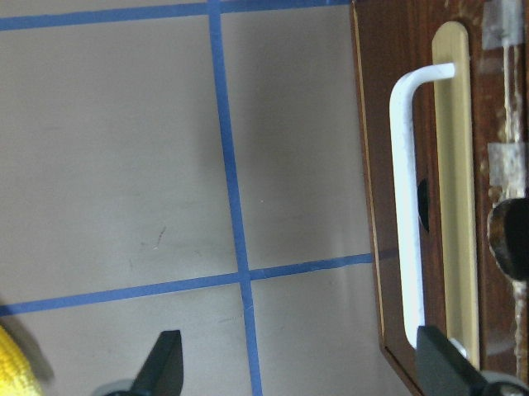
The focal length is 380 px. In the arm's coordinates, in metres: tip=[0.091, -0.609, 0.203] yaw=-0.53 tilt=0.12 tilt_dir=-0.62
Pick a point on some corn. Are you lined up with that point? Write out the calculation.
Corn: at (17, 379)
Spot straight below the gripper: (257, 235)
Offset right in the picture ≈ -0.206 m
Offset up in the picture ≈ -0.108 m
Picture right, in the arm's axes = (cos(yaw), sin(yaw)) = (cos(-0.53), sin(-0.53)) = (0.863, -0.506)
Picture up, in the arm's axes = (-sin(yaw), cos(yaw)) = (0.506, 0.863)
Move = offset right * picture right + offset up * picture up = -0.206 * (0.863, -0.506) + (-0.108) * (0.506, 0.863) = (-0.232, 0.011) m
Target = tip + move = (0.091, -0.609) + (-0.232, 0.011) = (-0.141, -0.598) m
Length of the move = sqrt((-0.232)^2 + 0.011^2) = 0.232 m
Lined up (within 0.02 m)? 0.232 >= 0.02, so no
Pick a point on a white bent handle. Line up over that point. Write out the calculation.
White bent handle: at (401, 102)
Spot straight below the gripper: (257, 235)
Offset right in the picture ≈ 0.064 m
Offset up in the picture ≈ 0.101 m
Picture right, in the arm's axes = (cos(yaw), sin(yaw)) = (cos(-0.53), sin(-0.53)) = (0.863, -0.506)
Picture up, in the arm's axes = (-sin(yaw), cos(yaw)) = (0.506, 0.863)
Move = offset right * picture right + offset up * picture up = 0.064 * (0.863, -0.506) + 0.101 * (0.506, 0.863) = (0.106, 0.055) m
Target = tip + move = (0.091, -0.609) + (0.106, 0.055) = (0.197, -0.554) m
Length of the move = sqrt(0.106^2 + 0.055^2) = 0.119 m
Lined up to begin with (within 0.02 m)? 0.119 >= 0.02, so no
